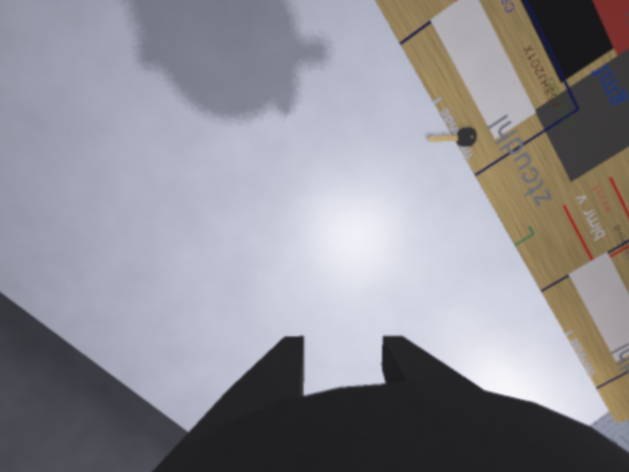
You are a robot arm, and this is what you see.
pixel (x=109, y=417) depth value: 459 millimeters
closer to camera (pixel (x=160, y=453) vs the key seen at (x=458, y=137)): The key seen at (x=458, y=137)
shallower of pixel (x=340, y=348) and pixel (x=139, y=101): Pixel (x=139, y=101)
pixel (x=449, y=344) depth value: 446 millimeters
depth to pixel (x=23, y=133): 388 millimeters
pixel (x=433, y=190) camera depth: 404 millimeters
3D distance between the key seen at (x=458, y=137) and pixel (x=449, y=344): 235 millimeters
